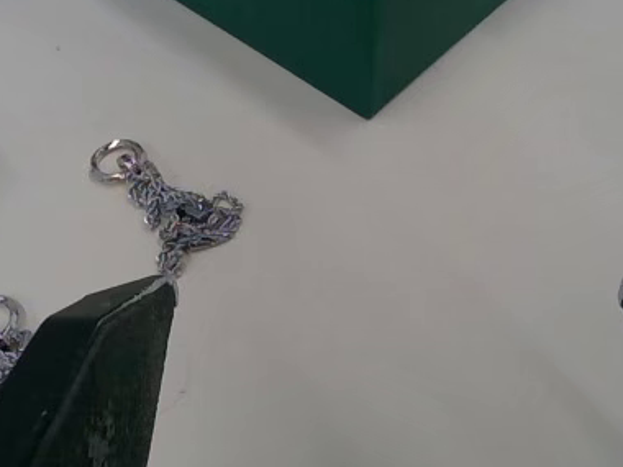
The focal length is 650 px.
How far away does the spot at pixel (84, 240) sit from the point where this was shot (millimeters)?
Approx. 230 millimeters.
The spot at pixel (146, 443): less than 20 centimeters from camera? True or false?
True.
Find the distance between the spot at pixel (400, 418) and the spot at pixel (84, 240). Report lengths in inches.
Approx. 4.9 inches.
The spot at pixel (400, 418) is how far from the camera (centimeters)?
Approx. 19.2 centimeters.
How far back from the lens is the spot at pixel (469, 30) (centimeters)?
Approx. 27.4 centimeters.
